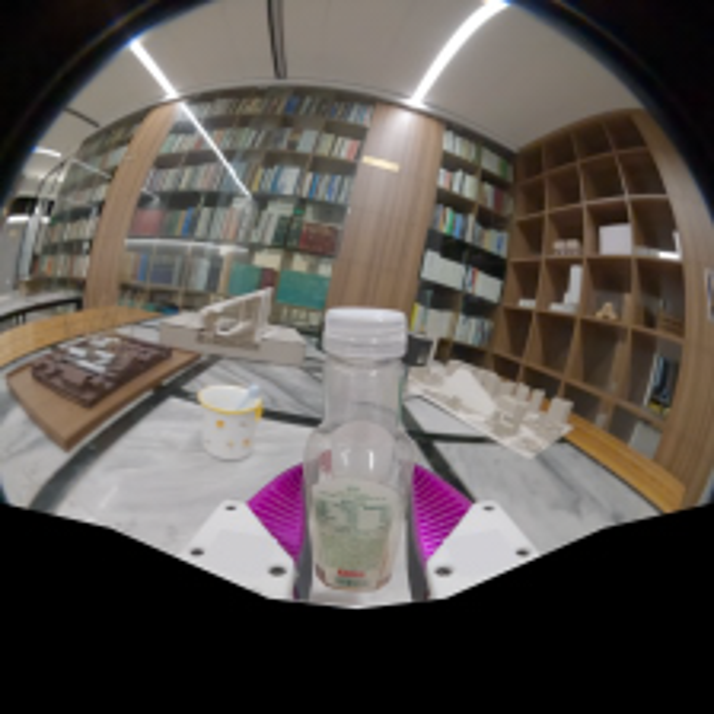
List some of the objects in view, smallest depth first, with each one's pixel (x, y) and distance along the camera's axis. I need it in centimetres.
- white cup: [227, 431]; 35.5 cm
- white architectural model: [514, 415]; 71.5 cm
- white architectural model: [237, 326]; 93.0 cm
- white architectural model: [575, 282]; 156.5 cm
- wooden bookshelf: [250, 189]; 205.1 cm
- wooden bookshelf: [466, 243]; 245.7 cm

